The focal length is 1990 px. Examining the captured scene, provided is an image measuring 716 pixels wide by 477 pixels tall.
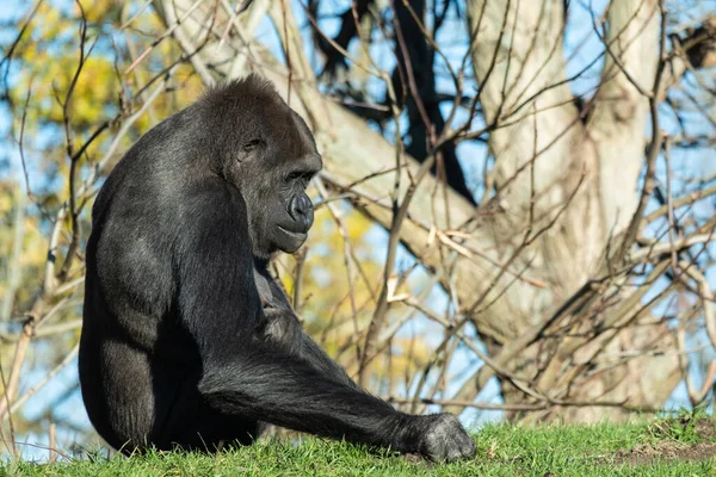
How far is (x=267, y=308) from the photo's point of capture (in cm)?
1045

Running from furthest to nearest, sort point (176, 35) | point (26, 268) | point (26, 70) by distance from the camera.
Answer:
point (26, 268), point (26, 70), point (176, 35)

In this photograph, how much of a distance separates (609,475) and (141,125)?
22608 mm

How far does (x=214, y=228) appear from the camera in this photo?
9.06 meters

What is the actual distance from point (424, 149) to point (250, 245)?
15.2 meters

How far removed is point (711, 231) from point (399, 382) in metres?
23.9

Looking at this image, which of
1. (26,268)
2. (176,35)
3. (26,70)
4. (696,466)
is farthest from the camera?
(26,268)

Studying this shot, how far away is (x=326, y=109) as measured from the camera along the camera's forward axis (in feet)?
63.6

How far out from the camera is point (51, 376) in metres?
14.4

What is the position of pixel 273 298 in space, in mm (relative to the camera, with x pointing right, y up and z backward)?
(-469, -336, -11070)

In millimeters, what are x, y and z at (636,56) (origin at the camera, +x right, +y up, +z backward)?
(2889, 1887, -20594)

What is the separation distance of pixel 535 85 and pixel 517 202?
1.70 metres

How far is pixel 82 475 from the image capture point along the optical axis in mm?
7961

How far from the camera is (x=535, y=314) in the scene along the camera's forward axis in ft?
69.7

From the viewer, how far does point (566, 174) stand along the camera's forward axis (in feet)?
70.6

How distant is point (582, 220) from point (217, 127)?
39.3 ft

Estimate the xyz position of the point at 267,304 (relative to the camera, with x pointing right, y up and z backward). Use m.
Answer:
(-0.49, -0.36, -10.72)

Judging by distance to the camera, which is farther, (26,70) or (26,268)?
(26,268)

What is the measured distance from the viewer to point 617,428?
10.3 m

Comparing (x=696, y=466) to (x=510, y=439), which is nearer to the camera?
(x=696, y=466)

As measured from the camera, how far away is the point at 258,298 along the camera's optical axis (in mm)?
9234

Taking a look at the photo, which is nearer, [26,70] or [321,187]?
[321,187]

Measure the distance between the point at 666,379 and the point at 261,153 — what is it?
12.1 m
